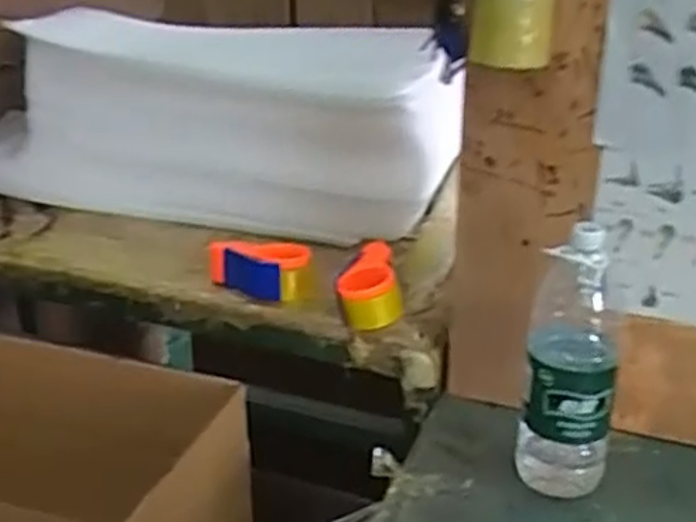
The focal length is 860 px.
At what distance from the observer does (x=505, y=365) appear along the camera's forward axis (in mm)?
1141

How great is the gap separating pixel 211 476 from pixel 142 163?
21.02 inches

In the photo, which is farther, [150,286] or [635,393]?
[150,286]

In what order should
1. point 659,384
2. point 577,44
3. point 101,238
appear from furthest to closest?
1. point 101,238
2. point 659,384
3. point 577,44

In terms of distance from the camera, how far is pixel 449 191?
4.598 ft

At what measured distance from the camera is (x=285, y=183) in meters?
1.366

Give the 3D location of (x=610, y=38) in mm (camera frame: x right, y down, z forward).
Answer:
(282, -238, 918)

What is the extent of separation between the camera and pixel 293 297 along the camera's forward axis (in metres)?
1.259

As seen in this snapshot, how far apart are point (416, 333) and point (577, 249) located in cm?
34.3

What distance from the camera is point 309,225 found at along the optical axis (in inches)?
53.82

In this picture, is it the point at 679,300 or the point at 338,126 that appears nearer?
the point at 679,300

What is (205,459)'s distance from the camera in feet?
3.581

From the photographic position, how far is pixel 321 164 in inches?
52.62

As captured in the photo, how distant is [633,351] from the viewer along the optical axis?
3.421ft

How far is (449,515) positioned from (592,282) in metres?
0.311

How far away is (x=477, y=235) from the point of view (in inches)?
42.33

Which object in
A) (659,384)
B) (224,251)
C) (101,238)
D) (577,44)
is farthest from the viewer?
(101,238)

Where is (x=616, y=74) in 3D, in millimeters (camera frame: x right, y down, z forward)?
(290, -202, 924)

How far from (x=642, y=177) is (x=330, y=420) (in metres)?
0.597

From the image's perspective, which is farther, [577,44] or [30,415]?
[30,415]

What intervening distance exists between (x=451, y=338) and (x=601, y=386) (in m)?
0.305

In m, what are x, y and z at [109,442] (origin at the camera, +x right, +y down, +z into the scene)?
(-0.353, 0.269, 1.271)

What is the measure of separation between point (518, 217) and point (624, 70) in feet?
0.683
